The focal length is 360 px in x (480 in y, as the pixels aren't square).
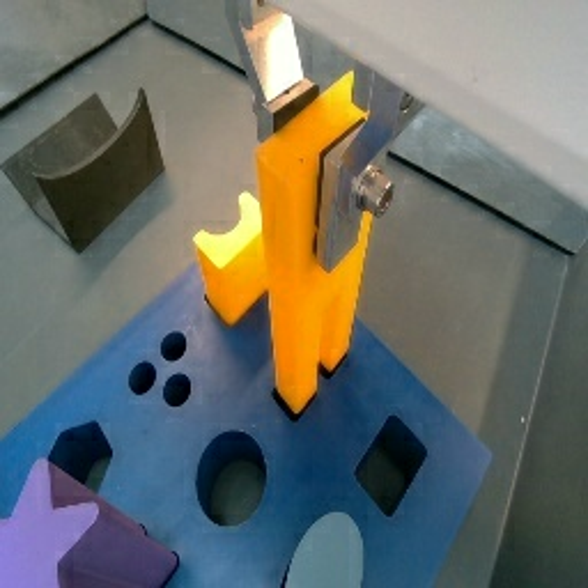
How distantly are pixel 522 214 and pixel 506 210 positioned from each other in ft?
0.050

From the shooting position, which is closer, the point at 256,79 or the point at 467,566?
the point at 256,79

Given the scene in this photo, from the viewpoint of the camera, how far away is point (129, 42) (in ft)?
1.768

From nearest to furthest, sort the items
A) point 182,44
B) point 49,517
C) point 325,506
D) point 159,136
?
point 49,517 < point 325,506 < point 159,136 < point 182,44

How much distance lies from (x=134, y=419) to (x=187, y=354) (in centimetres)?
4.6

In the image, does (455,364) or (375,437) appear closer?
(375,437)

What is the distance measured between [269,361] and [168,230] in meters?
0.185

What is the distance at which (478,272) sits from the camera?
0.348 m

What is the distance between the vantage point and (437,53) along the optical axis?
0.209ft

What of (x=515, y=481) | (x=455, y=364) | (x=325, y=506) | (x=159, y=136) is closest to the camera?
(x=325, y=506)

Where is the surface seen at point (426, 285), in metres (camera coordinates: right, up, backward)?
(0.132, 0.007, -0.342)

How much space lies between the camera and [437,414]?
23.6cm

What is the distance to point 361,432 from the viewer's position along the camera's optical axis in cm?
23.1

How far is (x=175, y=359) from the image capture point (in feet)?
0.911

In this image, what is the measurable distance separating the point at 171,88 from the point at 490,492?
1.631 feet

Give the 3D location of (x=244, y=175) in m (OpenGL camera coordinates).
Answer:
(-0.049, 0.103, -0.410)

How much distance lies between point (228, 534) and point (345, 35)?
19.9 centimetres

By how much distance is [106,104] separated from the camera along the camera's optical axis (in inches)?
18.52

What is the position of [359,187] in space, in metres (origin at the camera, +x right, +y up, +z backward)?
(0.023, 0.026, -0.116)

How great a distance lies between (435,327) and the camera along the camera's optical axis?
1.055 feet

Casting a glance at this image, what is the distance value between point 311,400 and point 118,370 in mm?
135

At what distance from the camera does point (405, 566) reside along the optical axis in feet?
0.649
